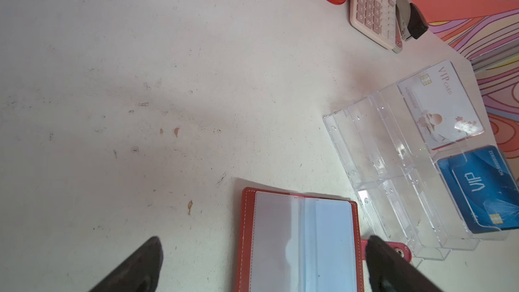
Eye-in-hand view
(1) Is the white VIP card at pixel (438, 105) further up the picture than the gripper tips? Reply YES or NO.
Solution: YES
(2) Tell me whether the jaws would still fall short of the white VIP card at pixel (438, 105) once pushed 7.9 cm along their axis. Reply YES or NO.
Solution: YES
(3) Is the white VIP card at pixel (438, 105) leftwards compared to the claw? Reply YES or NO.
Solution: NO
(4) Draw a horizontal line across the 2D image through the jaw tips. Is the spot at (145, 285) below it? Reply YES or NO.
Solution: YES
